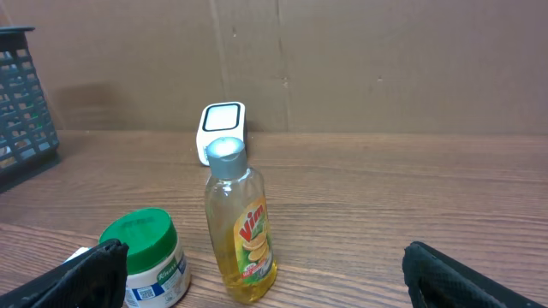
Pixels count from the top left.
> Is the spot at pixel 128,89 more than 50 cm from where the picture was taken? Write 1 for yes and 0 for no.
1
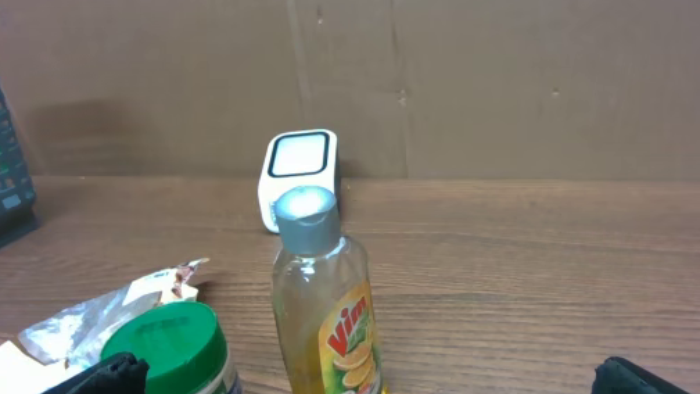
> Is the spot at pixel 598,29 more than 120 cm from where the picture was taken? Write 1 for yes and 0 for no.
0
